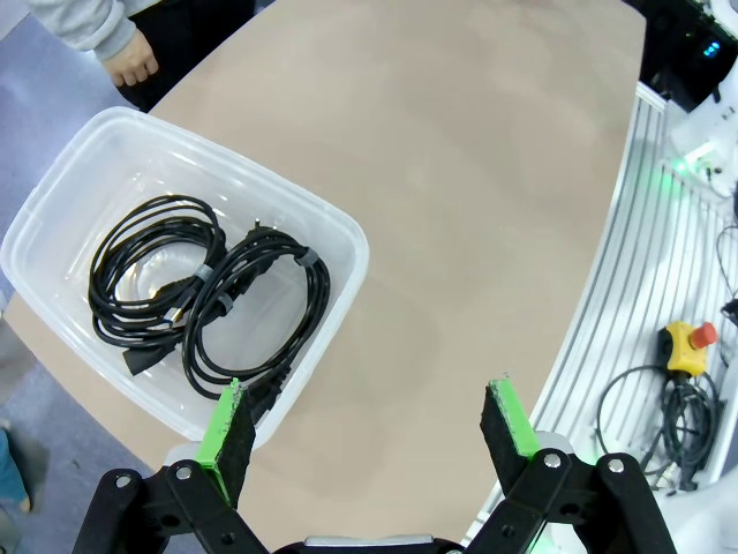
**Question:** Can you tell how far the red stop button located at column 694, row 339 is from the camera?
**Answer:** It's roughly 20.6 in from the lens.

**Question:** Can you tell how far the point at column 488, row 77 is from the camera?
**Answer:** It's roughly 21.3 in from the lens.

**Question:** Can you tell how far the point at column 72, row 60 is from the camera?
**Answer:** It's roughly 63.9 in from the lens.

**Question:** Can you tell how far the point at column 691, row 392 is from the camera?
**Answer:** It's roughly 21.6 in from the lens.

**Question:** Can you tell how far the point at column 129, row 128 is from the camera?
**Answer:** It's roughly 14.1 in from the lens.

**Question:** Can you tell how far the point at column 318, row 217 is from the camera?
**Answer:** It's roughly 13.2 in from the lens.

